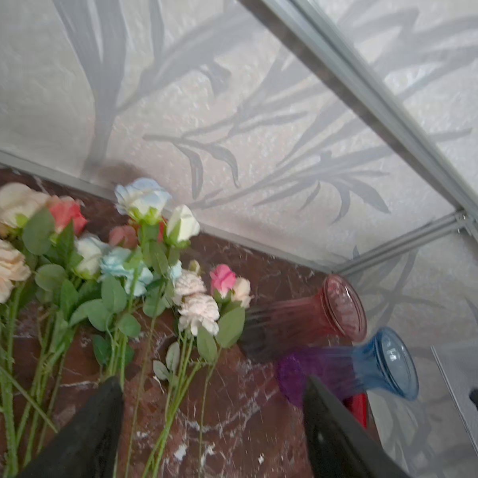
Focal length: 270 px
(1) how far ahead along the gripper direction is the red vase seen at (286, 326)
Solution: The fingertips would come level with the red vase seen at (286, 326) after a forward move of 28.3 cm.
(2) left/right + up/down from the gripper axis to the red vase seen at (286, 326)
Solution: To center the red vase seen at (286, 326) on the tool axis, the gripper moves 13.1 cm to the right and 24.2 cm down.
